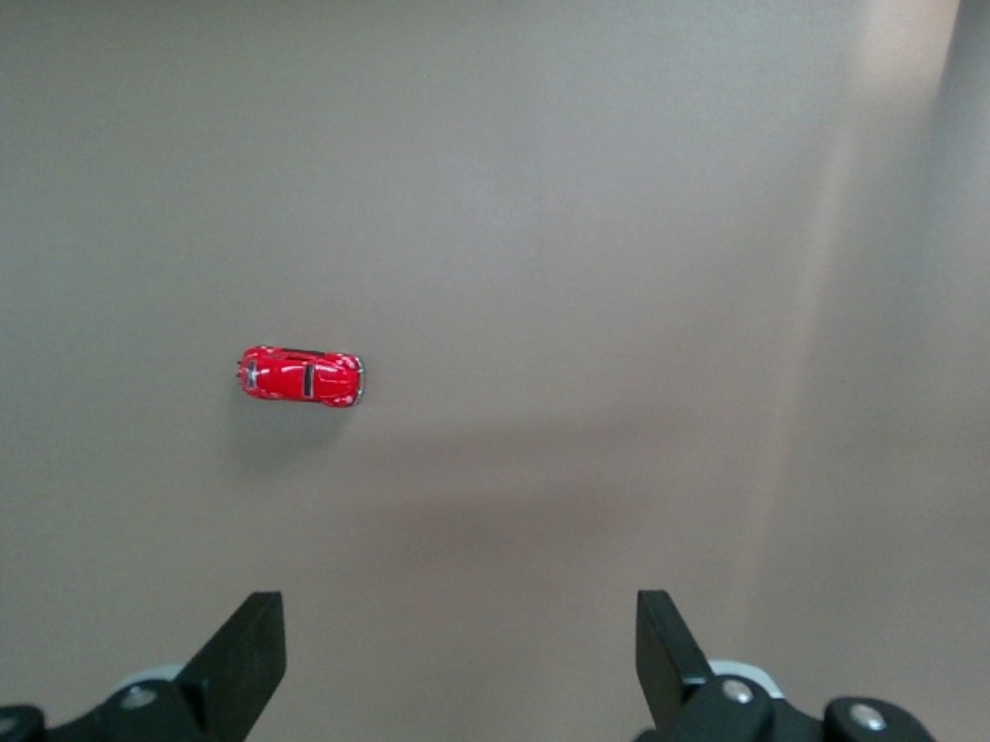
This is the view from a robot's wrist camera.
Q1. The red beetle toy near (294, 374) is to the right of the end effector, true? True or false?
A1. false

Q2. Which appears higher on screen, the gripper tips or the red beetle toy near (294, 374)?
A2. the red beetle toy near (294, 374)

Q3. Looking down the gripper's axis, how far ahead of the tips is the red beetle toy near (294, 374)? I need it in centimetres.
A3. 35

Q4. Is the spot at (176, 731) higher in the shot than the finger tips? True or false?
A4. false

